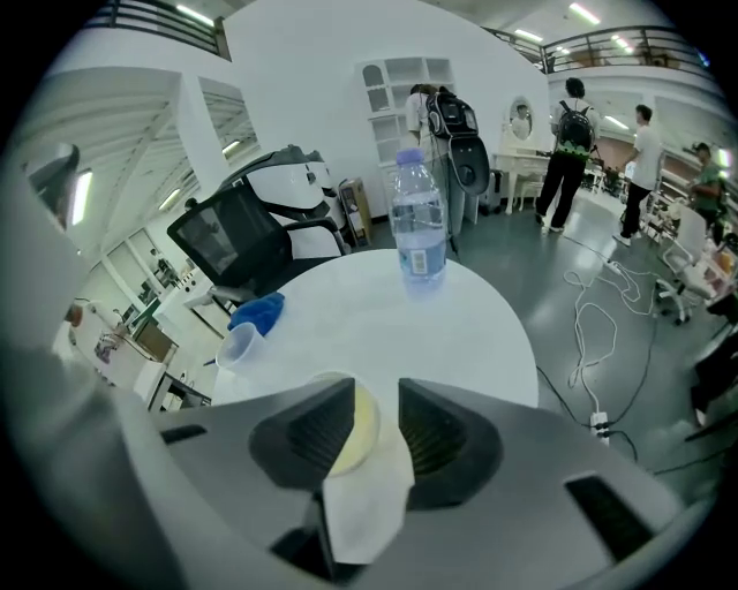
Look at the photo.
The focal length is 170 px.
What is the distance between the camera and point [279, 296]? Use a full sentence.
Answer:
Point [279, 296] is at a depth of 32.7cm.
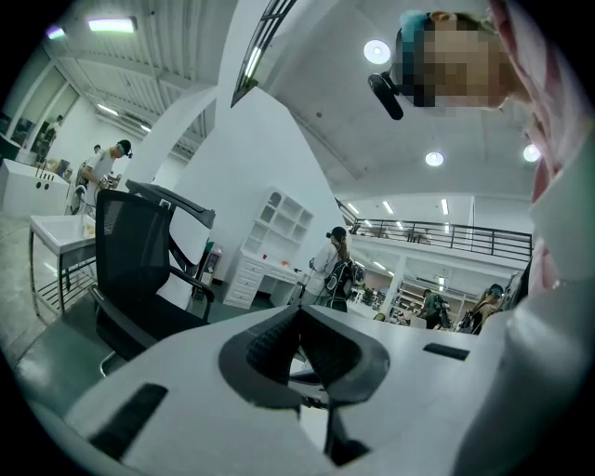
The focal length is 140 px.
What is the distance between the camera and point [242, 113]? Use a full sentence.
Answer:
Point [242, 113] is at a depth of 185.8cm.
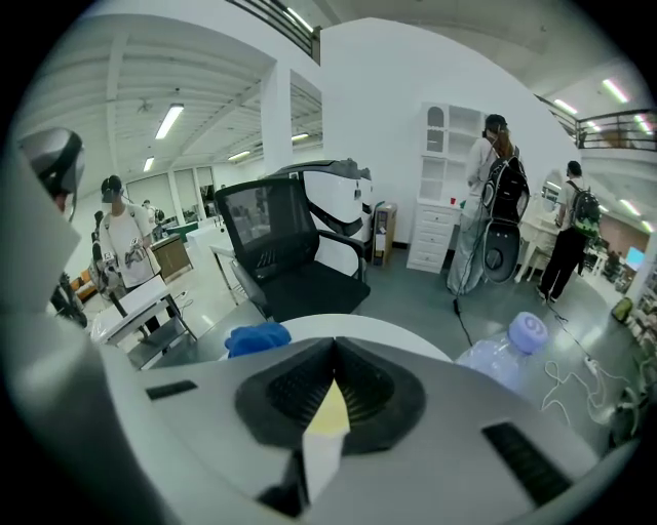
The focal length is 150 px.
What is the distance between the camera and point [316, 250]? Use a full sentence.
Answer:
Point [316, 250] is at a depth of 97.0cm.
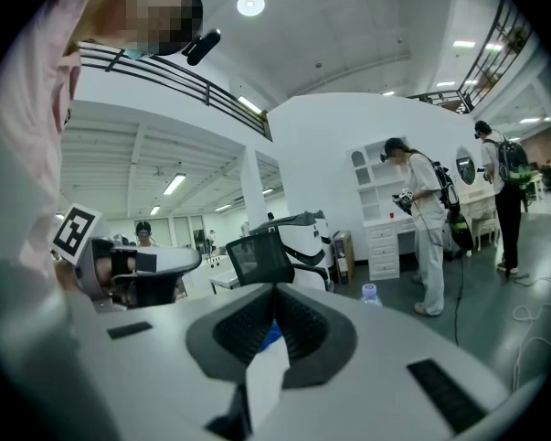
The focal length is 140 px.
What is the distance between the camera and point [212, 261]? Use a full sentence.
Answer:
Point [212, 261] is at a depth of 361.5cm.
